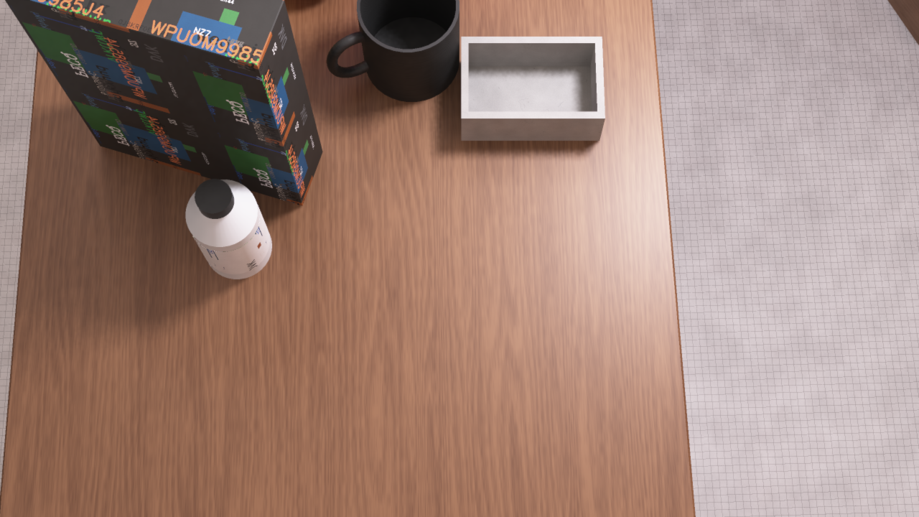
From the camera, how far is the tray at [532, 88]? Answer in metres.
Answer:
~1.23 metres
What's the distance from my viewpoint to the mug at [404, 31]? Answer in metres.
Answer:
~1.24 metres
Tell me how far into the scene the bottle at [229, 228] sits, measured from the camera. Answer in metres.
Answer:
~1.08 metres
